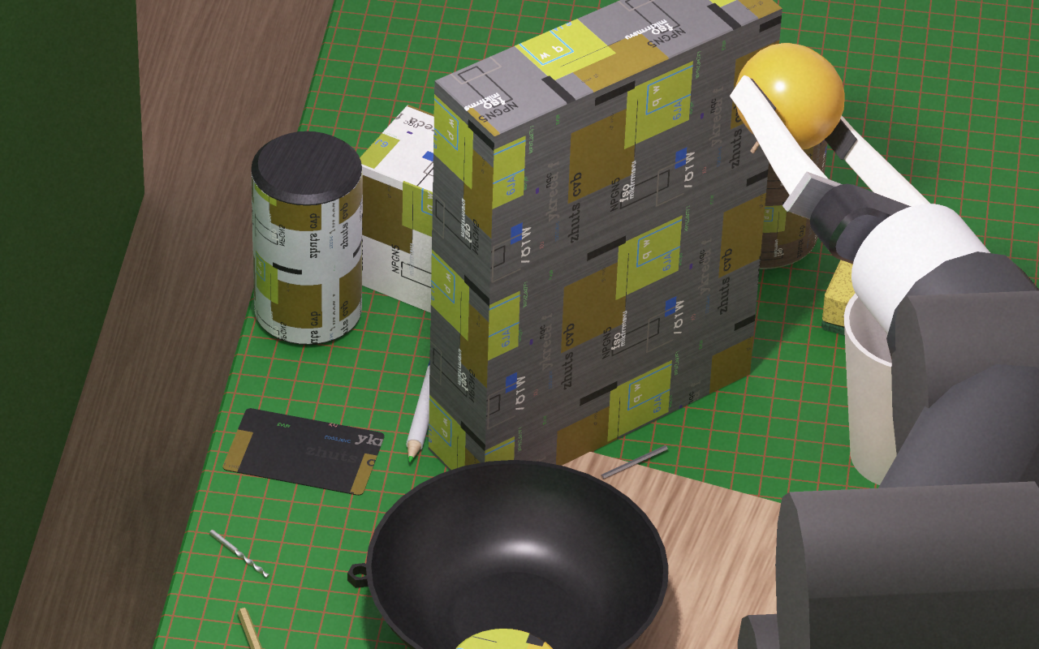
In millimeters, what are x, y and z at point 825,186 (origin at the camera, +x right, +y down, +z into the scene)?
(159, -71, 2199)

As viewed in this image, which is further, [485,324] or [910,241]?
[485,324]

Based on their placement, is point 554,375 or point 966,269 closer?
point 966,269

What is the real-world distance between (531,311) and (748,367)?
0.214 m

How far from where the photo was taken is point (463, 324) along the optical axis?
7.926 ft

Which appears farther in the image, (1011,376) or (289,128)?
(289,128)

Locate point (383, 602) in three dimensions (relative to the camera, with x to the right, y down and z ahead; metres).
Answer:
(-0.076, 0.156, 2.379)

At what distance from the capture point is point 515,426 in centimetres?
246.1

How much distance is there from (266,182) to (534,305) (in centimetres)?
20.3

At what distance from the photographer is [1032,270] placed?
8.701ft

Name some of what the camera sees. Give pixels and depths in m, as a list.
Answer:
- box [594, 229]: 2.397 m
- card [303, 451]: 2.516 m

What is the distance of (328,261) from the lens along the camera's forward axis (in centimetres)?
253.6

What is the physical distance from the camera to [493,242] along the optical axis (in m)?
2.347

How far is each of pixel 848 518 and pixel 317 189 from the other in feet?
2.150

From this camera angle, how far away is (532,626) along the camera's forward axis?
2.411 metres

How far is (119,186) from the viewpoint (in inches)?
137.20

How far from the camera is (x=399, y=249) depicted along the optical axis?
2587 millimetres

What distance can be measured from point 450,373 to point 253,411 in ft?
0.485
